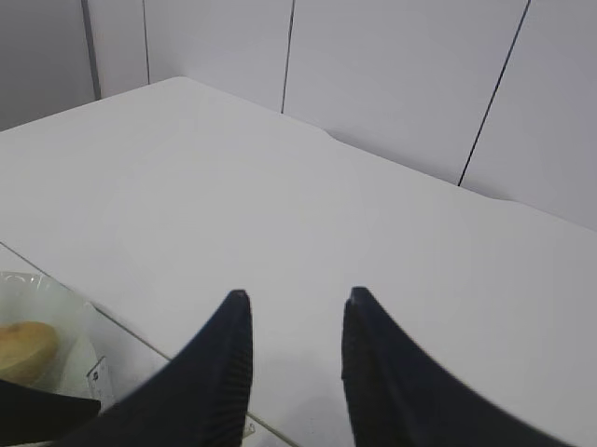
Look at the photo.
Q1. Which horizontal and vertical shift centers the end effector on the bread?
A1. Jog 22.9 centimeters left and 20.1 centimeters down.

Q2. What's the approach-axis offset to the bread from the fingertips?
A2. Roughly 22.3 centimeters.

